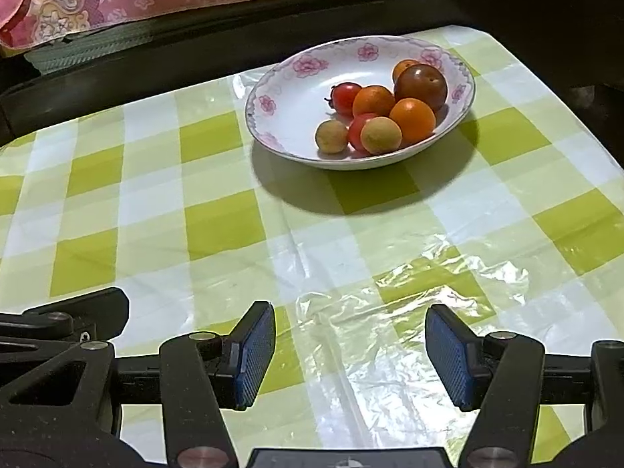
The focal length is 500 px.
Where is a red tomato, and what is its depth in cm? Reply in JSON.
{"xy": [343, 95], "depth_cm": 39.3}
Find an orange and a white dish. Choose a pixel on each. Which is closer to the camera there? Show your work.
Orange: at (413, 117), depth ≈ 34.9 cm
White dish: at (287, 107), depth ≈ 41.8 cm
Compare the depths: 34.9 < 41.8
Answer: orange
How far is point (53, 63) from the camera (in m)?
0.47
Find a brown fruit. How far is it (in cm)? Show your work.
Location: (424, 83)
Edge pixels: (398, 78), (447, 92)
Size in pixels = √((447 - 398)² + (92 - 78)²) = 51 px
Physical size ≈ 3.9 cm
Distance = focal length × physical size / size in pixels = 500 × 3.9 / 51 = 38.2 cm
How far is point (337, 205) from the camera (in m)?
0.34
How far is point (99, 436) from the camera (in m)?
0.06
